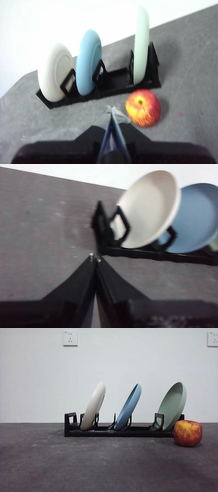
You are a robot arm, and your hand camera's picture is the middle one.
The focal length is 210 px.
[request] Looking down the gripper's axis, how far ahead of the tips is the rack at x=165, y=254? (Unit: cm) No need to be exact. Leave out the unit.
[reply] 32
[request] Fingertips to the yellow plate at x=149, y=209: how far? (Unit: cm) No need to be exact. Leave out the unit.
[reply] 41
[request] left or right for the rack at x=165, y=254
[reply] right
